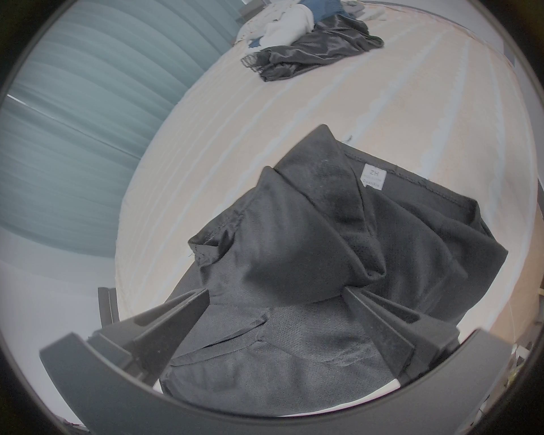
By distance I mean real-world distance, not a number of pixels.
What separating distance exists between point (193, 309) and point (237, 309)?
8.3cm

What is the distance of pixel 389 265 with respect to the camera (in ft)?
0.28

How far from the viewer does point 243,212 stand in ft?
0.51

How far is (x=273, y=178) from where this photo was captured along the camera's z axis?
142 millimetres

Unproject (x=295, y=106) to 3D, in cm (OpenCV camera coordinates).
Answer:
(3.4, -16.0, 17.9)

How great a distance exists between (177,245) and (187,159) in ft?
0.68

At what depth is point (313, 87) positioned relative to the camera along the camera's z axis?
0.17 m

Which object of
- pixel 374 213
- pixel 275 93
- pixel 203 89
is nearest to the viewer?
pixel 374 213

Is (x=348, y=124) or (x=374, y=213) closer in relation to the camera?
(x=374, y=213)

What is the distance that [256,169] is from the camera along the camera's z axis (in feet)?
0.60

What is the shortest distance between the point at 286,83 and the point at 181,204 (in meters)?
0.30

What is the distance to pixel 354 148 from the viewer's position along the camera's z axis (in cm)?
12.7

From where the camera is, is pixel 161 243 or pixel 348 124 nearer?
pixel 348 124

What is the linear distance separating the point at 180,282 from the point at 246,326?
0.16 m

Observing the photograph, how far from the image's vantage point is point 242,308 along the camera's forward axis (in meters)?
0.14

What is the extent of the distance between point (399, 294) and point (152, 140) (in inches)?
55.92

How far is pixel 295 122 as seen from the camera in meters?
0.17

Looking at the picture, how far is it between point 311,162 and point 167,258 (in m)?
0.31

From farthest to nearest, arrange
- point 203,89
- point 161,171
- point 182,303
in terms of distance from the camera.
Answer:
point 203,89 > point 161,171 > point 182,303

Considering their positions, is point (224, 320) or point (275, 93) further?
point (275, 93)

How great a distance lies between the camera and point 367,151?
121 mm

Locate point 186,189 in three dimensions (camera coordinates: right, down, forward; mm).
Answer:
(-173, -59, 271)

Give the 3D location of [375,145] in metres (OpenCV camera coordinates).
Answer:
(0.102, -0.071, 0.117)
